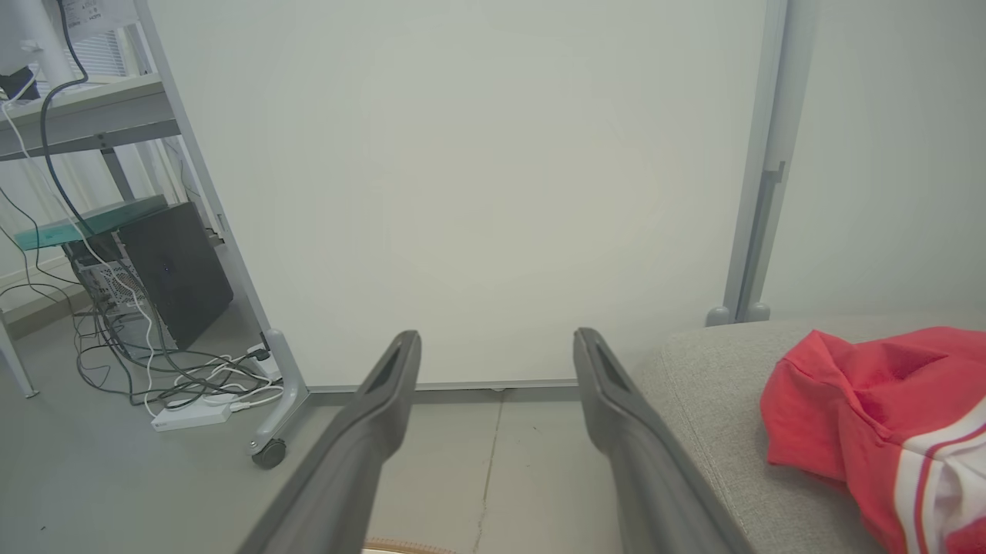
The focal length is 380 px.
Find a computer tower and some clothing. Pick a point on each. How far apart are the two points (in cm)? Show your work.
Computer tower: pixel (159, 245), depth ~ 132.6 cm
Clothing: pixel (871, 405), depth ~ 22.5 cm
Offset in the image plane ~ 146.3 cm
Depth offset = 132.6 - 22.5 = 110.1 cm
Distance = sqrt(offset in the image plane**2 + depth offset**2) = sqrt(146.3**2 + 110.1**2) = 183.1 cm
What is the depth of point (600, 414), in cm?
8.4
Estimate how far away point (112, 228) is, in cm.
112.7
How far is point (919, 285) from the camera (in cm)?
67.8
